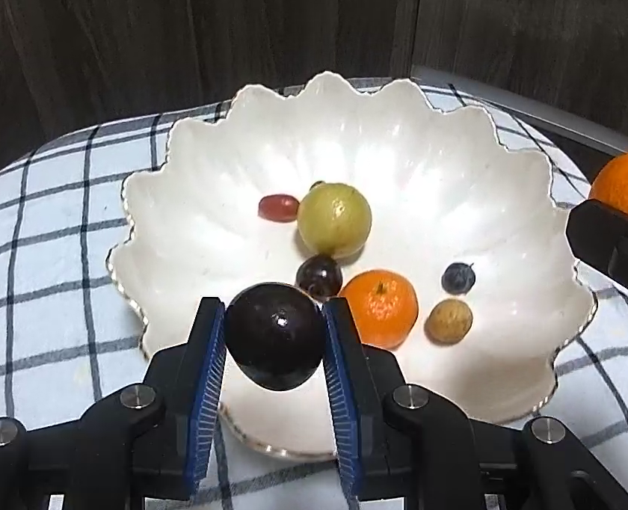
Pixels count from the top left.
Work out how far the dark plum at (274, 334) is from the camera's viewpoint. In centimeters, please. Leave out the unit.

10.7

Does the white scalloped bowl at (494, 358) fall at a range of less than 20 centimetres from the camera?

No.

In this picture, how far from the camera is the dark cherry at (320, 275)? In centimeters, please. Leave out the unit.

27.2

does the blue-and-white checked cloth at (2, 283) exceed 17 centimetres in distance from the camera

Yes.

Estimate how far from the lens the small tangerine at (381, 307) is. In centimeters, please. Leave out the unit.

24.6

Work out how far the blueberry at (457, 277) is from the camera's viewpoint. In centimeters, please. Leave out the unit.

28.4

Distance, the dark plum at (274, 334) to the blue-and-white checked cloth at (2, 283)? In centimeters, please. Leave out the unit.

27.3

